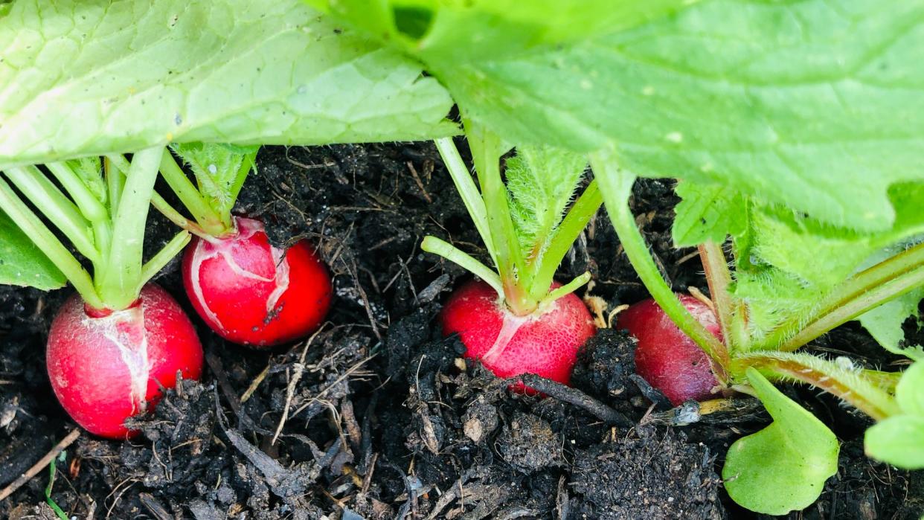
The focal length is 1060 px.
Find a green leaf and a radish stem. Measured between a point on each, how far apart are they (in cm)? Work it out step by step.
Green leaf: pixel (781, 456), depth ≈ 19.6 cm
Radish stem: pixel (644, 260), depth ≈ 18.3 cm
Offset across the image ≈ 4.6 cm
Depth offset = 19.6 - 18.3 = 1.3 cm
Total distance = √(offset across the image² + depth offset²) = √(4.6² + 1.3²) = 4.8 cm
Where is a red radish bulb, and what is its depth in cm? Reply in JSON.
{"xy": [119, 359], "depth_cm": 21.9}
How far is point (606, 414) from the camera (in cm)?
21.0
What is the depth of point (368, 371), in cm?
22.9
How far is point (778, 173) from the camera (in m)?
0.159
